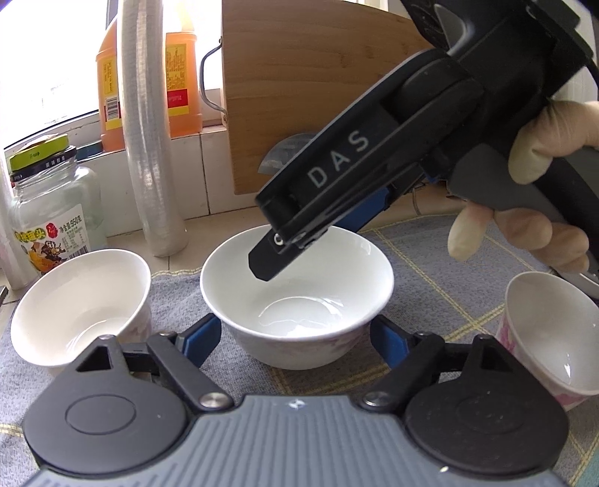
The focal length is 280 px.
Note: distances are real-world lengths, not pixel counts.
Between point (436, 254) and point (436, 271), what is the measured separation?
31 mm

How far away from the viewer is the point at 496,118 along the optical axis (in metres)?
0.063

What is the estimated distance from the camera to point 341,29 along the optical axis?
252mm

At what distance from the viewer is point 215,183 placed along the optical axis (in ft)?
1.089

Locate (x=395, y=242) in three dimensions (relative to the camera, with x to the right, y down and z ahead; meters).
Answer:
(0.104, -0.011, 0.284)

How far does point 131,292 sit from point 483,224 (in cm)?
21.1

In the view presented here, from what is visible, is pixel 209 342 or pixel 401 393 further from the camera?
pixel 209 342

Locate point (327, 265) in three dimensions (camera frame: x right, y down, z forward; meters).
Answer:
(0.022, 0.009, 0.198)

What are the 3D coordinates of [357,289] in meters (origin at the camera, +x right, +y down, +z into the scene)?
(0.039, 0.023, 0.176)

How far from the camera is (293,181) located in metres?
0.076

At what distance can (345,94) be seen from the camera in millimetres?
270

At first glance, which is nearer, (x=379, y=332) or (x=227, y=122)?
(x=379, y=332)

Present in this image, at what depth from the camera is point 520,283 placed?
14.5cm

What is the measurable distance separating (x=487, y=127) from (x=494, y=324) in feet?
0.582

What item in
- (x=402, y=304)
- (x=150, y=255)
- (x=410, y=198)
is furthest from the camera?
(x=410, y=198)

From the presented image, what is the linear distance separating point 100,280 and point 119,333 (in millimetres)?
88

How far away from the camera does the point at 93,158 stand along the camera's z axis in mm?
254

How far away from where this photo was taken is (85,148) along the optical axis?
0.252 metres

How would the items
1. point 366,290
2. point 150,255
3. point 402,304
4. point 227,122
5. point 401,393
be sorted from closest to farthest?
1. point 401,393
2. point 366,290
3. point 402,304
4. point 227,122
5. point 150,255

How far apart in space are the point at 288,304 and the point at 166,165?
17.2 cm

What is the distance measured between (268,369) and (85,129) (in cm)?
43.5

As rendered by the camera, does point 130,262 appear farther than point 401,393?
Yes

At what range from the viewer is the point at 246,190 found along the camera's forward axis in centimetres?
26.1
